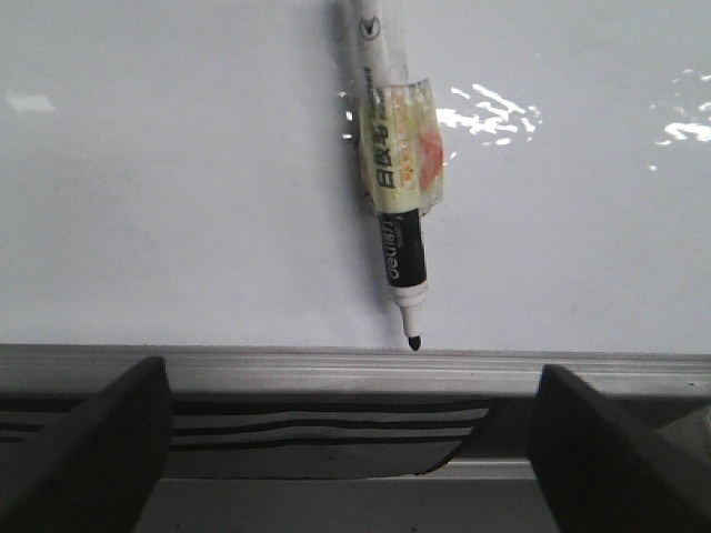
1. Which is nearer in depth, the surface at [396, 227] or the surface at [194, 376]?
The surface at [396, 227].
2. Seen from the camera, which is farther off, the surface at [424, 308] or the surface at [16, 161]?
The surface at [424, 308].
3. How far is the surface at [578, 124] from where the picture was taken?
0.202 metres.
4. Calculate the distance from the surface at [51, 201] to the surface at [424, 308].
0.143 metres.
